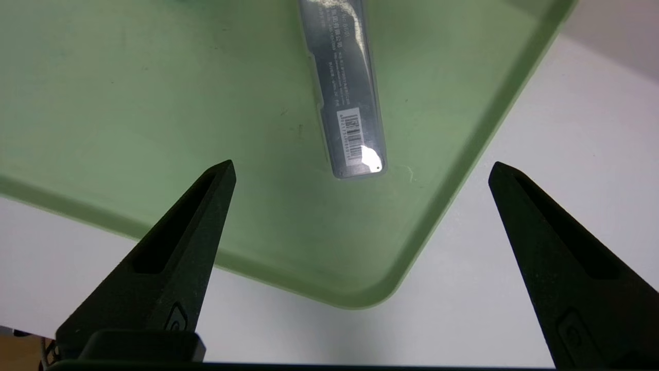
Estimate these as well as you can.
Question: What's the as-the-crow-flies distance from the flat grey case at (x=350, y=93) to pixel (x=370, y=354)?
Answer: That's roughly 9 in.

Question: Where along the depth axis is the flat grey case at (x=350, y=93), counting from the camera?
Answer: About 7 in.

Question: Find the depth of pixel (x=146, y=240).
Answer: 3 in from the camera.

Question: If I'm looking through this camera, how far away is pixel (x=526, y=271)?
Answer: Maybe 4 in.

